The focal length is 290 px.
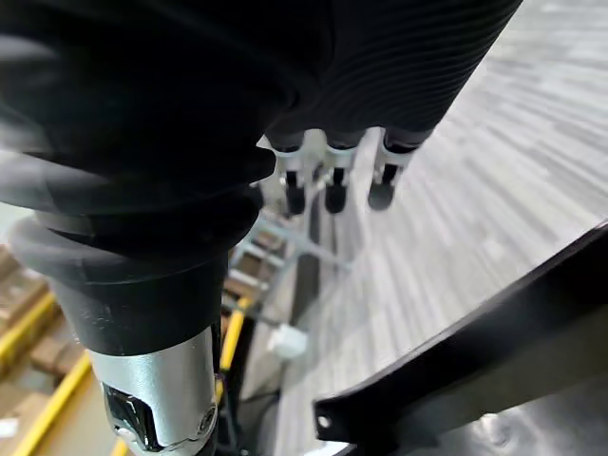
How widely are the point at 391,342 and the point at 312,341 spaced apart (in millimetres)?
525

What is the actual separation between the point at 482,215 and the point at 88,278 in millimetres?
940

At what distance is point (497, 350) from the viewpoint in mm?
108

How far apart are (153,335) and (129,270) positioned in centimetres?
2.0

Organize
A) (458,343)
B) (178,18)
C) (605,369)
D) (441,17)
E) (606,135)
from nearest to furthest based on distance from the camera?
(178,18), (441,17), (605,369), (458,343), (606,135)

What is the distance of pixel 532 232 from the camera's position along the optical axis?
26.19 inches

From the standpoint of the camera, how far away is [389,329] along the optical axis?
3.058 feet

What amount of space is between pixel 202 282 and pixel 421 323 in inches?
34.88

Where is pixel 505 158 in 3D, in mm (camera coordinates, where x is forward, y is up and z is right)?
(817, 235, 594)

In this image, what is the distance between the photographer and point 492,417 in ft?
0.351

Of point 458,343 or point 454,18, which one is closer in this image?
point 454,18

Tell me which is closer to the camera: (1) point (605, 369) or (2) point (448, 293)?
(1) point (605, 369)

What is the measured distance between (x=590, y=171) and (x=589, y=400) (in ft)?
2.527

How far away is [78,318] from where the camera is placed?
64 mm

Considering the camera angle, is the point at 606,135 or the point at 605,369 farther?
the point at 606,135

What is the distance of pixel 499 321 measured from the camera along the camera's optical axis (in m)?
0.135

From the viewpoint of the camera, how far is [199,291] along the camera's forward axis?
6.7cm

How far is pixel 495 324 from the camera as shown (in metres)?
0.137

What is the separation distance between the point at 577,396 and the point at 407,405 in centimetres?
11.1

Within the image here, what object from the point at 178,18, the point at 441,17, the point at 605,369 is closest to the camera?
the point at 178,18

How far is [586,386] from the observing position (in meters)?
0.087

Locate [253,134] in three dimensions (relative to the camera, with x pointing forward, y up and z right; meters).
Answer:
(0.061, 0.022, -0.009)

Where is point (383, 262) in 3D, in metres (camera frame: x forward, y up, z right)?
(1.116, -0.085, 0.335)
